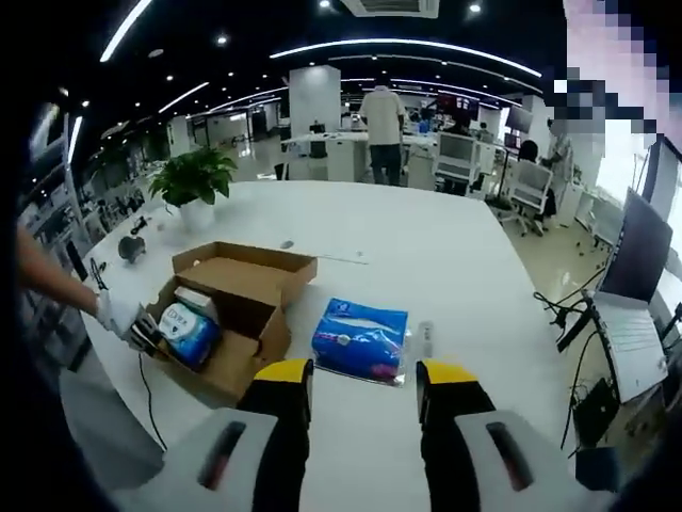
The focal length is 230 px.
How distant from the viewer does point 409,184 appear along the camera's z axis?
3017 millimetres

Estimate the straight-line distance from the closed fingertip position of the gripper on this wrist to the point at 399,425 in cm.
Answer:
21.9

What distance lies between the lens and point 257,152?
192.24 inches

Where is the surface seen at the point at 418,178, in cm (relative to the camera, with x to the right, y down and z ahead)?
(83.3, -113.7, 291.1)

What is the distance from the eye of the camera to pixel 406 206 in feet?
2.740

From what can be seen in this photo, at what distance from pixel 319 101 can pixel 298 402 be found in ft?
19.954

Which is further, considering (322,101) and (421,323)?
(322,101)

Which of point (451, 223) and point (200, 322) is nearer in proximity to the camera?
point (200, 322)

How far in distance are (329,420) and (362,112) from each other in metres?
2.957

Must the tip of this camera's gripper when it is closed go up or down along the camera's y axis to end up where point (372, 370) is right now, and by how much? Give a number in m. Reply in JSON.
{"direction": "down", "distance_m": 0.107}

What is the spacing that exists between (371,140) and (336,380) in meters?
2.769

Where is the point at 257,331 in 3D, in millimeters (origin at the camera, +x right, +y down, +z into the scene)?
(-182, 127, 362)

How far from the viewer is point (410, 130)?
445.1cm

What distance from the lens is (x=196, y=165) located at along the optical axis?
0.591m

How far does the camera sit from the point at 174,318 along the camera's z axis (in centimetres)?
31.0

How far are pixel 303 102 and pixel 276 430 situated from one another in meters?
6.105

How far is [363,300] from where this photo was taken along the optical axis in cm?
45.1

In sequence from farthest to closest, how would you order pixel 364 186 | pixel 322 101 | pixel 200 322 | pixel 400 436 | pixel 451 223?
pixel 322 101
pixel 364 186
pixel 451 223
pixel 200 322
pixel 400 436

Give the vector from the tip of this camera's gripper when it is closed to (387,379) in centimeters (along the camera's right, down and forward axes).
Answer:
(3.3, 12.7, 18.2)

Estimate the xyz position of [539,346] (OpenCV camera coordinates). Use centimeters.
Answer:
(37.3, 17.6, 32.5)

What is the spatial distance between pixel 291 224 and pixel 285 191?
1.202ft

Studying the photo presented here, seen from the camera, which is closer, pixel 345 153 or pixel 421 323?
pixel 421 323

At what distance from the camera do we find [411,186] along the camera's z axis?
3.012m

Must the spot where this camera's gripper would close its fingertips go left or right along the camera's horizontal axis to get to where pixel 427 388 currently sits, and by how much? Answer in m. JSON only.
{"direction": "right", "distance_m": 0.018}

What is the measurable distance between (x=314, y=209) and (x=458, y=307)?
1.967 ft

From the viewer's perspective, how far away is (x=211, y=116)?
445.9 cm

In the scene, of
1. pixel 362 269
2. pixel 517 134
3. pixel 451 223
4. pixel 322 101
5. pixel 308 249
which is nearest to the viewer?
pixel 362 269
